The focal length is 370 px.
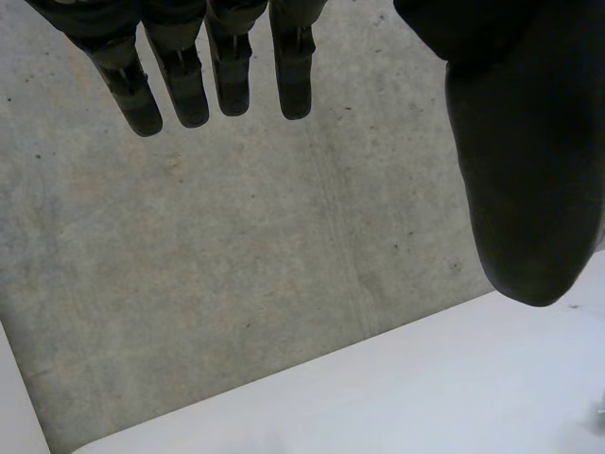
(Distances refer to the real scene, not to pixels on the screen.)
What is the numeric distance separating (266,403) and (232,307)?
0.167 m

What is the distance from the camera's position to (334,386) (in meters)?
0.576

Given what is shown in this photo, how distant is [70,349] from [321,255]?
0.449m

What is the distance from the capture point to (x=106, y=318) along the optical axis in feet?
2.008

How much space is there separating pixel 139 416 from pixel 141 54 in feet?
1.996

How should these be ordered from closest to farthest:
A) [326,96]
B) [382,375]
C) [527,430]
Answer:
[527,430] → [382,375] → [326,96]

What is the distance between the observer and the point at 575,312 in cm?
58.7

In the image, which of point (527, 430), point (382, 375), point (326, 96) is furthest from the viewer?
point (326, 96)

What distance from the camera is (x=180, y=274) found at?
63.2 cm

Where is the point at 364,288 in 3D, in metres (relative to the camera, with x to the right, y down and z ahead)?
(0.115, 0.111, 0.703)

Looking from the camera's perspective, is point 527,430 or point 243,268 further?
point 243,268

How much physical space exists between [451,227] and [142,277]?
582mm

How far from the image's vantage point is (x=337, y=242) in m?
0.688

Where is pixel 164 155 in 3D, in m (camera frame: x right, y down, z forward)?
(-0.233, -0.125, 0.619)

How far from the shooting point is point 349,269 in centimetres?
69.5

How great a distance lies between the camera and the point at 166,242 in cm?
62.6

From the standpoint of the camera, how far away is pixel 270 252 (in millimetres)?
663

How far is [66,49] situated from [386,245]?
632 millimetres

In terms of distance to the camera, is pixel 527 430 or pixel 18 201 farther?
pixel 18 201

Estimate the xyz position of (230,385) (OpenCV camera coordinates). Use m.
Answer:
(-0.130, 0.276, 0.658)

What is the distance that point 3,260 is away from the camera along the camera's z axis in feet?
1.895

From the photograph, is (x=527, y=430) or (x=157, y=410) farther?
(x=157, y=410)

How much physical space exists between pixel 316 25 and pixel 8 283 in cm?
67.1
